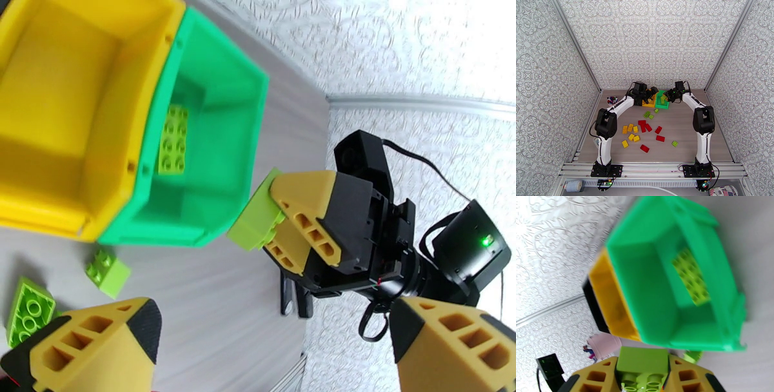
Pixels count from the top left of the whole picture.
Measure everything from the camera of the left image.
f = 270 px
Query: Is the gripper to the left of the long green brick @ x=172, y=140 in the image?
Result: no
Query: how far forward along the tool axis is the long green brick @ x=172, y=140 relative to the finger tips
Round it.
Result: approximately 7 inches
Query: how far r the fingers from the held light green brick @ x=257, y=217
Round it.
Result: approximately 3 inches
